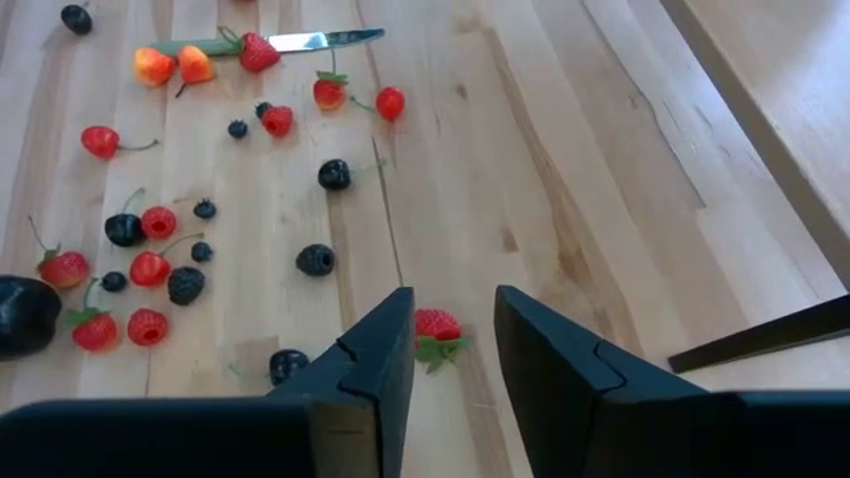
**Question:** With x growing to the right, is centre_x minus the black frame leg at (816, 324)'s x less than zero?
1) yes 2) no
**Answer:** 1

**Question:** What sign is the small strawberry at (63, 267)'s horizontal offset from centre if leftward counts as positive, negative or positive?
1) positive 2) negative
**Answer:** 1

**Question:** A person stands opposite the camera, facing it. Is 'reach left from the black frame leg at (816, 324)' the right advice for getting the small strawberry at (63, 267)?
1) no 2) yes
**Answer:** 1

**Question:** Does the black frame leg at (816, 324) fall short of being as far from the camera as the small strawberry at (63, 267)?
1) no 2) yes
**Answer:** 2

